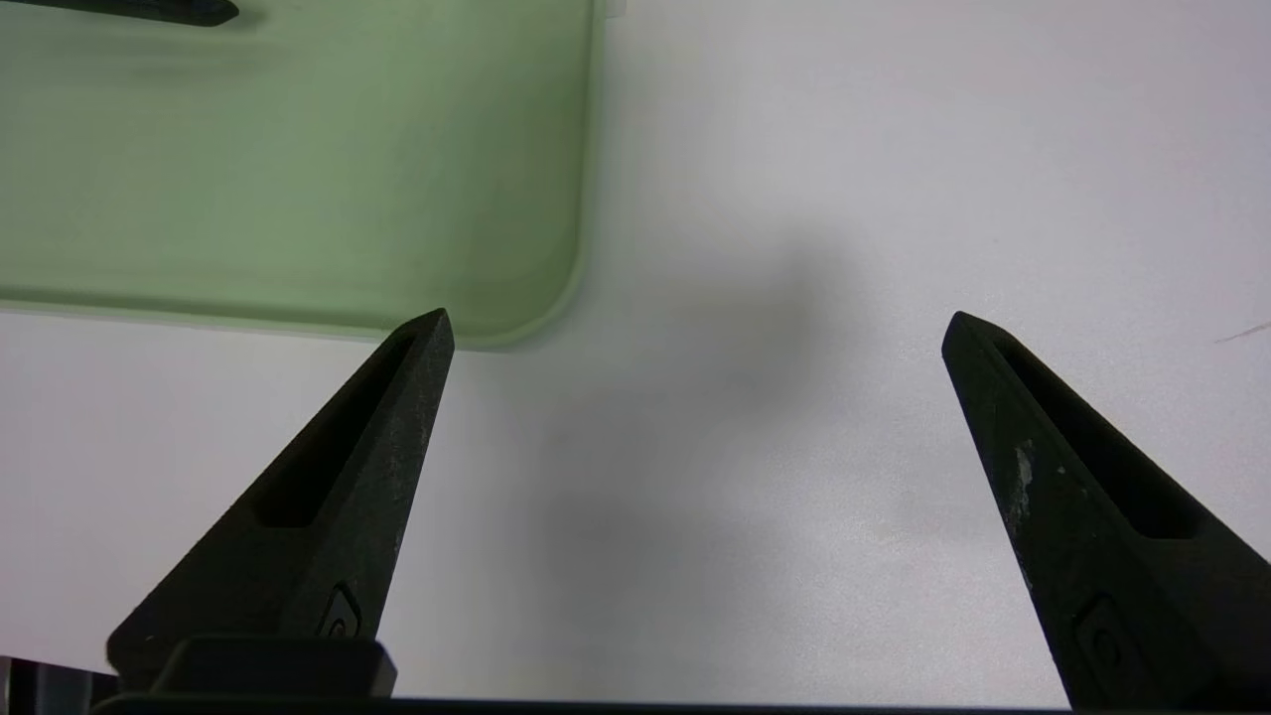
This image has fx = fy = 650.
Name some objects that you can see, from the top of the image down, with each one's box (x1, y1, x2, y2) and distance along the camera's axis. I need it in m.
green plastic tray: [0, 0, 604, 347], 0.227 m
black plastic object: [107, 310, 454, 690], 0.073 m
black plastic object: [943, 313, 1271, 710], 0.065 m

